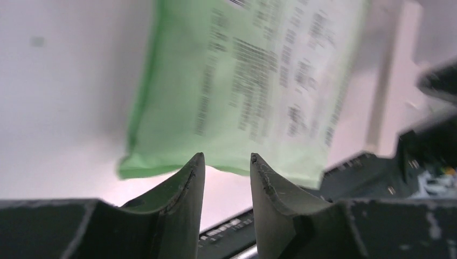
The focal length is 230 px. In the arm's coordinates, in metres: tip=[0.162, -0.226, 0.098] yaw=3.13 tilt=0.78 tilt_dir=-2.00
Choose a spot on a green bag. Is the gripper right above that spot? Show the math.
Green bag: pixel (243, 87)
Spot straight below the gripper: (206, 142)
Gap right in the picture ≈ 0.033 m
Gap up in the picture ≈ 0.044 m
Picture right, in the arm's axes = (cos(yaw), sin(yaw)) = (cos(3.13), sin(3.13)) = (-1.000, 0.012)
Picture up, in the arm's axes = (-sin(yaw), cos(yaw)) = (-0.012, -1.000)
Move = gap right × picture right + gap up × picture up = 0.033 × (-1.000, 0.012) + 0.044 × (-0.012, -1.000) = (-0.034, -0.044) m
Target = tip + move = (0.162, -0.226) + (-0.034, -0.044) = (0.128, -0.270) m
Distance to move = √((-0.034)² + (-0.044)²) = 0.056 m
Lined up (within 0.02 m)? 0.056 ≥ 0.02, so no
